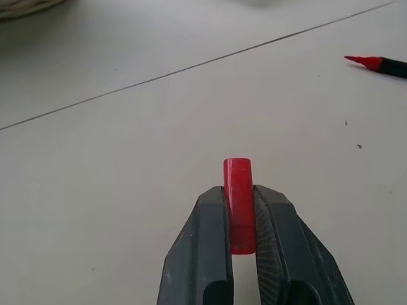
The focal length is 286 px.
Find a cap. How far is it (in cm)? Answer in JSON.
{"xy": [238, 205], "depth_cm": 9.3}
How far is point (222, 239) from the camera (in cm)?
6.7
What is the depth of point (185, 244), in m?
0.069
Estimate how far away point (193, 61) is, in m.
0.209
